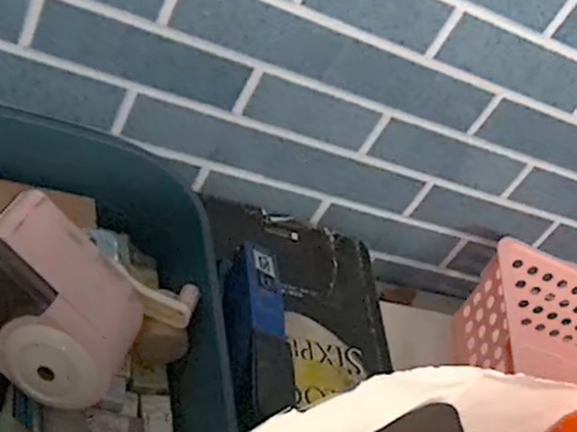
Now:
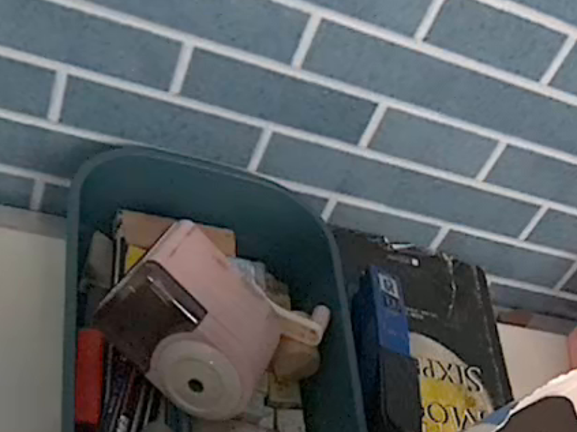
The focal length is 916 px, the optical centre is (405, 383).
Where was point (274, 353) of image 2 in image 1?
[137, 336]
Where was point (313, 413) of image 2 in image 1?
[180, 399]
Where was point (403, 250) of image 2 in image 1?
[281, 223]
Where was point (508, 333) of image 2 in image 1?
[391, 312]
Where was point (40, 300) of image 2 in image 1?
out of view
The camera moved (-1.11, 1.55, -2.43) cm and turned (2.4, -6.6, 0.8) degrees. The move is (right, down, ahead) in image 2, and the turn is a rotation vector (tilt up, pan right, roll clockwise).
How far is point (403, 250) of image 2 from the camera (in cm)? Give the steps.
Match in image 1: (281, 223)
Lens distortion: small, but non-square pixels can throw off triangulation
Depth by eye ≈ 68.4 cm
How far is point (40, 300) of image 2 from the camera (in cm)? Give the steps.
Match in image 1: out of view, so can't triangulate
Depth by eye ≈ 54.8 cm
